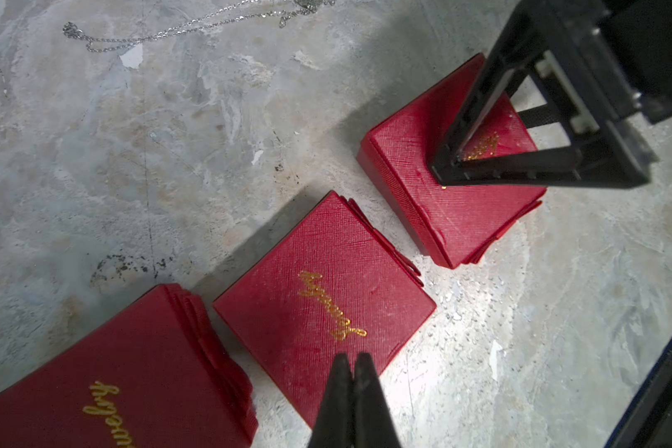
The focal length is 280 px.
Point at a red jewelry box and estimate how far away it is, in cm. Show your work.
Position in the image: (332, 294)
Edge pixels: (272, 250), (383, 369)
Apparent size = √((383 - 272)² + (369 - 250)²) = 163 px
True size ≈ 8.1 cm
Distance from the camera = focal length · true size / apparent size = 280 · 8.1 / 163 = 13.9 cm
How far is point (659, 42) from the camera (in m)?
0.081
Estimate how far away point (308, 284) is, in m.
0.147
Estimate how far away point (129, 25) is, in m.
0.203
